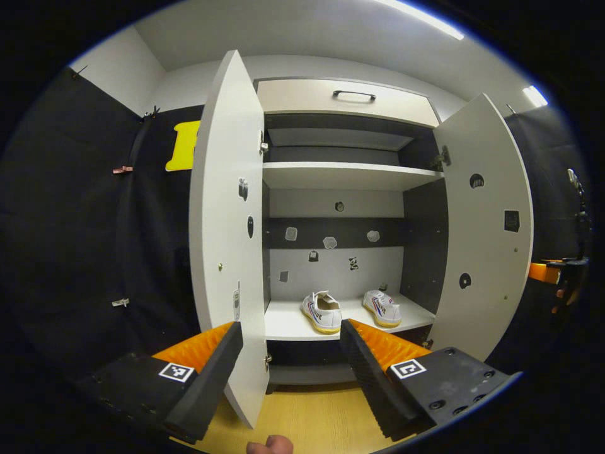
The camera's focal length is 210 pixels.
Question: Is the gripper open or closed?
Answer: It is open.

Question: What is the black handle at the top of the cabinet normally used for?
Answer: It is used for pulling the drawer open and pushing it shut.

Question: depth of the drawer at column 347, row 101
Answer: 438mm

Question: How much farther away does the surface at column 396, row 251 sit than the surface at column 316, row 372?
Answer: 257mm

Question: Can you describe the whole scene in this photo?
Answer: A wide-angle view shows a white and dark grey cabinet with both of its doors swung open, and a pair of white shoes sits on a lower shelf. Small stickers are scattered over the doors and back panel, and dark fabric hangs on both sides. Two black and orange gripper fingers reach in from the bottom of the view.

